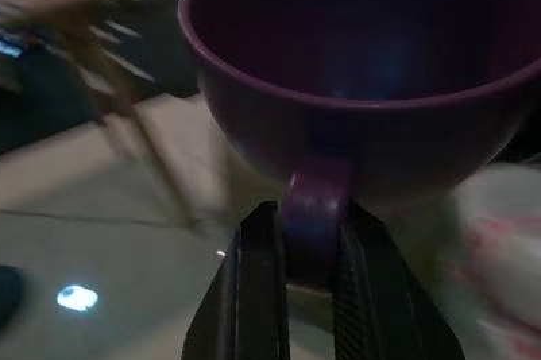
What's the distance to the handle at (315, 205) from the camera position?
95 millimetres.

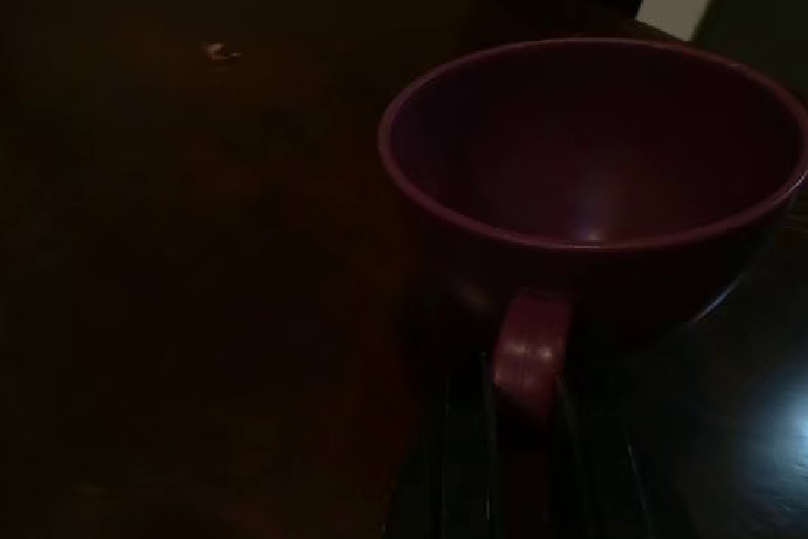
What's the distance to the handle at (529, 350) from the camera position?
105 millimetres.

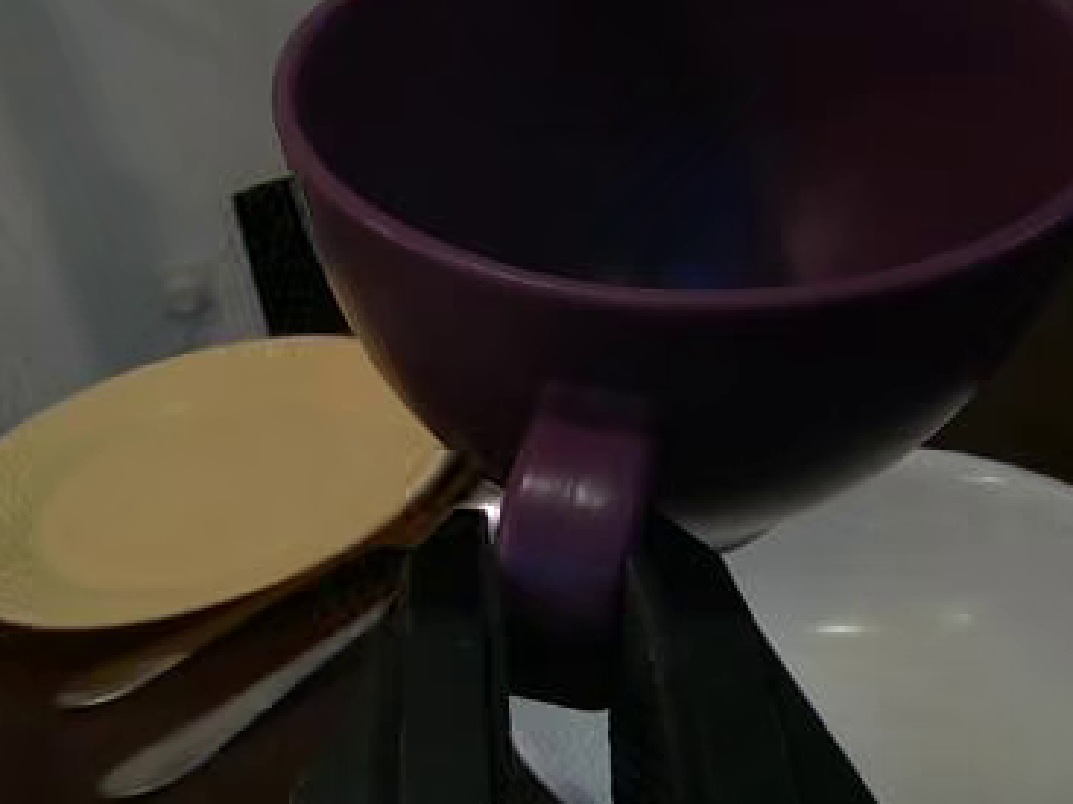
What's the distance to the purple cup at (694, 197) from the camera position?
172 millimetres.

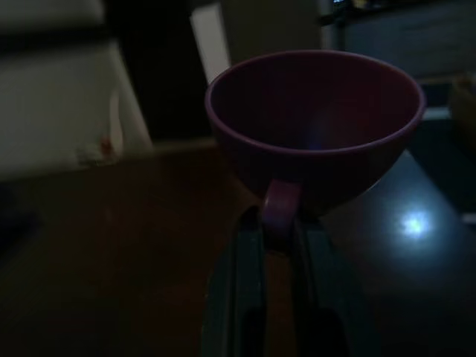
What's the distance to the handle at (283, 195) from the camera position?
101 millimetres.

